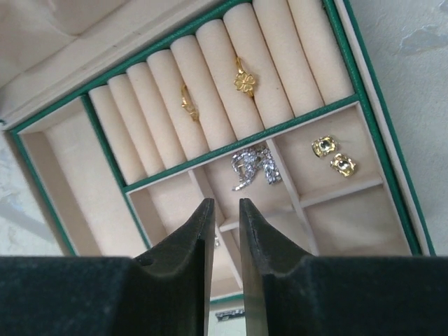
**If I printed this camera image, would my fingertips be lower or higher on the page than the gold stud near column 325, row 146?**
lower

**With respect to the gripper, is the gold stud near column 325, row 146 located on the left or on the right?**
right

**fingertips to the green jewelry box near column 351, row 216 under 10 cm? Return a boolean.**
true

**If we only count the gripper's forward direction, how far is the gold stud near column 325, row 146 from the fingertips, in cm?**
approx. 3.0 cm

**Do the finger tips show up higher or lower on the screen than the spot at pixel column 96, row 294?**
higher

